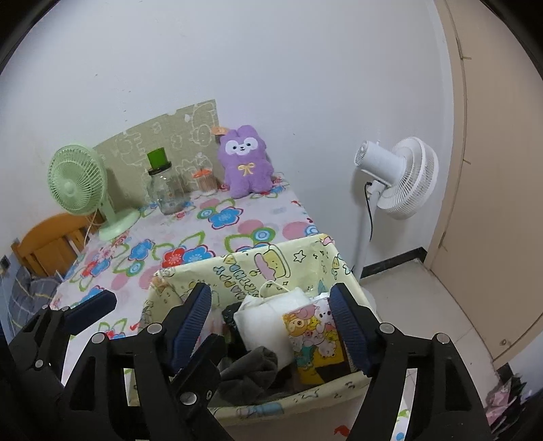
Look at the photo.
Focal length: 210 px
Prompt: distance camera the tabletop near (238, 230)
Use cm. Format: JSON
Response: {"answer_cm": 42.1}

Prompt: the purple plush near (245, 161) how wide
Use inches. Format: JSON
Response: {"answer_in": 5.0}

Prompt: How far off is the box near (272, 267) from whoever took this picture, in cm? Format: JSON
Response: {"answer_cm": 21.7}

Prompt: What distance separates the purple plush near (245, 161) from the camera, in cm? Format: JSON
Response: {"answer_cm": 52.2}

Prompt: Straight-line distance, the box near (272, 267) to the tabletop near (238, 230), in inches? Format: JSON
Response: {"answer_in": 8.6}

